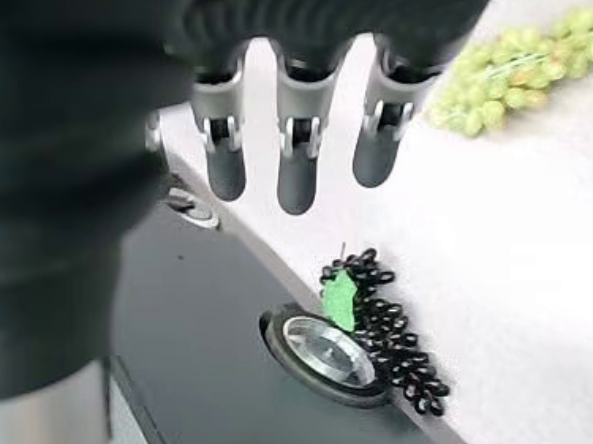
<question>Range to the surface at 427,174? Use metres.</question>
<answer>0.772 metres.</answer>
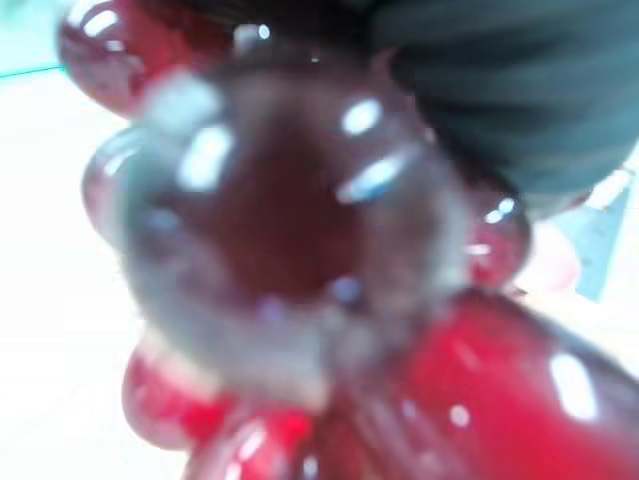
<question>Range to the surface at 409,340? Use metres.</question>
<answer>0.069 metres.</answer>
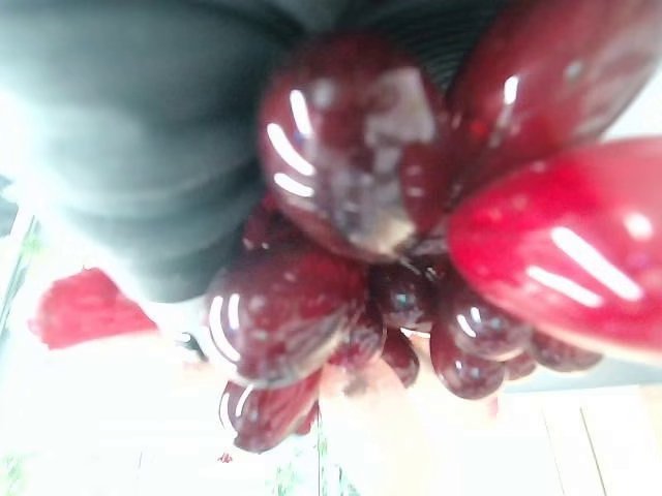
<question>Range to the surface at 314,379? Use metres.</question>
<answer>0.091 metres.</answer>
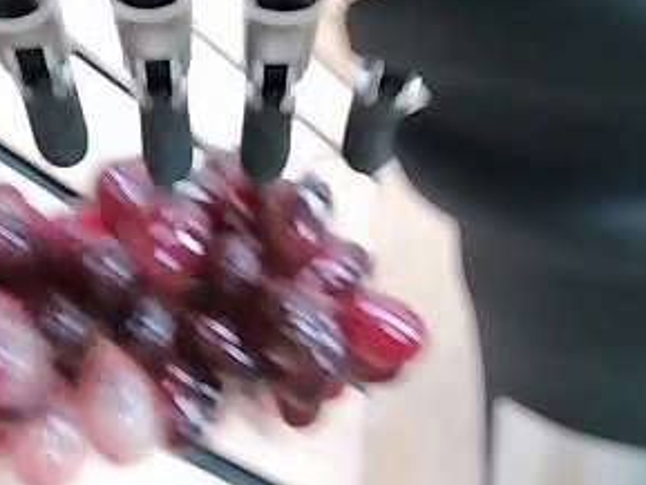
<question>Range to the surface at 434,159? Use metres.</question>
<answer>0.069 metres.</answer>
